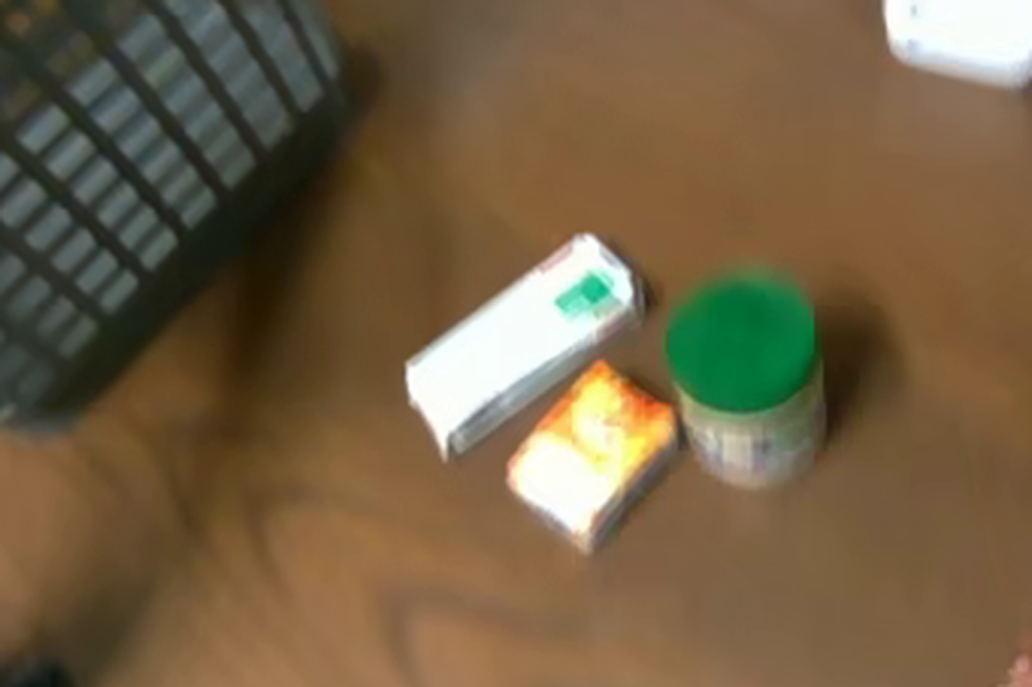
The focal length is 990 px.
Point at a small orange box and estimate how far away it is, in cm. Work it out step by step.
Pixel: (603, 443)
Edge pixels: (544, 513), (646, 394)
Apparent size = sqrt((646 - 544)**2 + (513 - 394)**2) = 157 px
Physical size ~ 7.6 cm
Distance from the camera = focal length * physical size / apparent size = 990 * 7.6 / 157 = 47.9 cm
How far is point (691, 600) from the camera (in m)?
0.454
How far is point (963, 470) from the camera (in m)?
0.447
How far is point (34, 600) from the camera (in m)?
0.565
